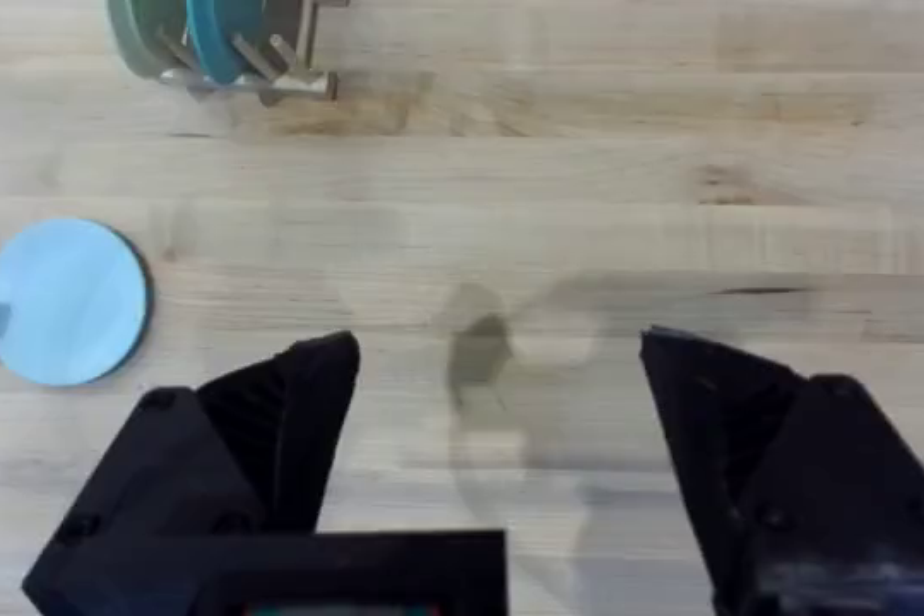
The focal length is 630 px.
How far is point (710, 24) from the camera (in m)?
0.43
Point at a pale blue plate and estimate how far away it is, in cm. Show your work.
Location: (64, 284)
Edge pixels: (65, 219), (65, 384)
Apparent size = 384 - 219 = 165 px
Physical size ≈ 11.3 cm
Distance from the camera = focal length · physical size / apparent size = 630 · 11.3 / 165 = 43.1 cm
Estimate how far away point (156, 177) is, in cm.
43.8
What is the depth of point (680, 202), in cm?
42.2
